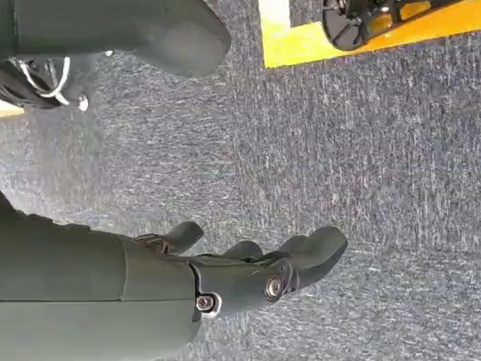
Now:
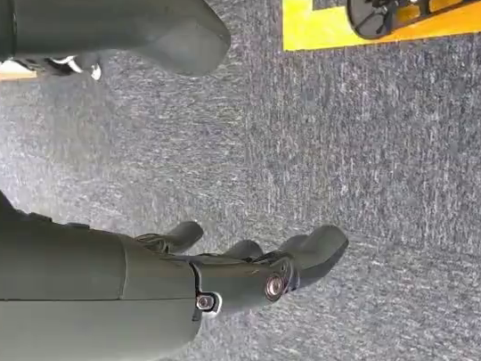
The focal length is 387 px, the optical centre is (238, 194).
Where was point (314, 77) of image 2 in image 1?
[297, 91]
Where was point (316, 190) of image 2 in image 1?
[308, 201]
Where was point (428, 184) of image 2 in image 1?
[417, 185]
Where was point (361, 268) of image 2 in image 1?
[359, 276]
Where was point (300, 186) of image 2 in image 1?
[292, 199]
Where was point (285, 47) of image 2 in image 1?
[266, 65]
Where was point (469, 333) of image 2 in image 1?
[473, 332]
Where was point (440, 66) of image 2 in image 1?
[416, 70]
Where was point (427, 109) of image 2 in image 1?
[408, 112]
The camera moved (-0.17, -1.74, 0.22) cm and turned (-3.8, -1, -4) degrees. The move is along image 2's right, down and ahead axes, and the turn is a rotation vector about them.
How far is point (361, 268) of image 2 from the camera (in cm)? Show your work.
Match in image 1: (359, 276)
Lens distortion: small
Without the rotation = (359, 276) rotated by (3.8, 1, 4) degrees = (360, 258)
Shift in y = 258 - 268 = -10 px
Pixels from centre = 258 - 194 = 64 px
Depth = (focal length × move down - pixels from centre × move ahead) / shift = (387 × (-1.74) - 64 × 0.22) / (-10) = (-673.38 - 14.08) / (-10) = -687.46 / (-10) = 68.7 cm
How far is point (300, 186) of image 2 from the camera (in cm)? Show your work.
Match in image 1: (292, 199)
Lens distortion: small
Without the rotation = (292, 199) rotated by (3.8, 1, 4) degrees = (299, 177)
Shift in y = 177 - 186 = -9 px, too small to triangulate
Depth ≈ 74.1 cm
